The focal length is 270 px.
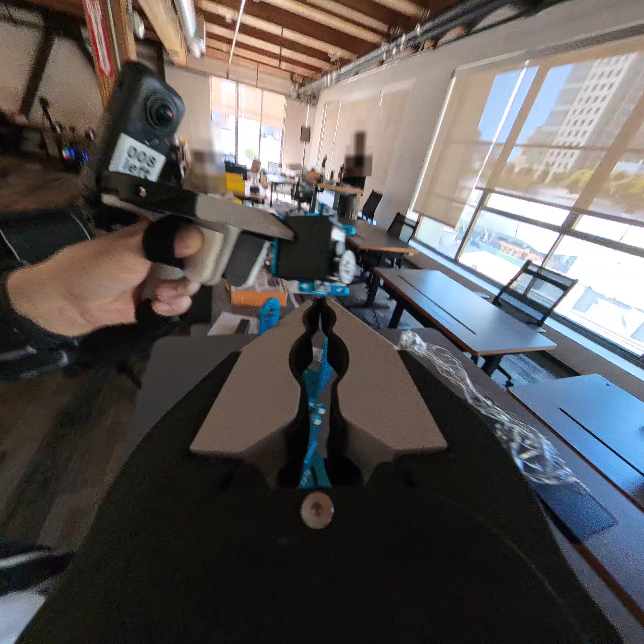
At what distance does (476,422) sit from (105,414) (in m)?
2.011

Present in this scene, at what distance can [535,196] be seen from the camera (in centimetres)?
324.6

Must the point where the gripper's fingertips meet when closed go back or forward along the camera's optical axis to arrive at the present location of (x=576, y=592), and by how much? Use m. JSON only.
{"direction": "back", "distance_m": 0.109}

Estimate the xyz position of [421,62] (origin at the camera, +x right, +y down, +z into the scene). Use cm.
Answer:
(167.0, -435.8, 453.8)

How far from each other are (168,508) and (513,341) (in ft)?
6.753

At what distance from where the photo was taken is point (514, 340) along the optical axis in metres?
1.715

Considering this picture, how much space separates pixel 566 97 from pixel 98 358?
4793mm

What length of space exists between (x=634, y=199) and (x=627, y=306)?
0.987m

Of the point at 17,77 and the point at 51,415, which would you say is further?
the point at 17,77

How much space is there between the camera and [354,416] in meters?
0.072

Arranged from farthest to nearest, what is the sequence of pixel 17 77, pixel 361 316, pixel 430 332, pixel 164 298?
1. pixel 17 77
2. pixel 361 316
3. pixel 430 332
4. pixel 164 298

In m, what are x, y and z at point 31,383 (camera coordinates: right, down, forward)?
(-1.752, 0.369, 1.628)

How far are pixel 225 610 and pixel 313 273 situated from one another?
0.503ft

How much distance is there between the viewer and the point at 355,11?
12.190 feet

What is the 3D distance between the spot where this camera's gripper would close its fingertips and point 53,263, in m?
0.191

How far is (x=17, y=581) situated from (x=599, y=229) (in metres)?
4.172

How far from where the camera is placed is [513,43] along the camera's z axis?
10.394ft

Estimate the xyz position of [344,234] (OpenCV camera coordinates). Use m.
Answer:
(0.015, -0.057, 0.175)

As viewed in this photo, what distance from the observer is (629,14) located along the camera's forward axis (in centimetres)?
228.3

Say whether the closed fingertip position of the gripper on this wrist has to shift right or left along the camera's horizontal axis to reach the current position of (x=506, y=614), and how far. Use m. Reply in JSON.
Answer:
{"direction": "right", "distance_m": 0.028}

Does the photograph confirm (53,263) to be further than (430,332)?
No

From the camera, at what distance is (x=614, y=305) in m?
2.674

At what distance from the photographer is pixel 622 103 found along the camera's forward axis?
252.6 cm

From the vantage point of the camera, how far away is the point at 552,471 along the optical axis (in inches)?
18.19

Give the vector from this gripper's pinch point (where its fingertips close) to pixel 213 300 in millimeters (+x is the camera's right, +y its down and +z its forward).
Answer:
(-576, -102, 1285)

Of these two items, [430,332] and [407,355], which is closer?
[407,355]

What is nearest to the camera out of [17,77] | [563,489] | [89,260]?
[89,260]
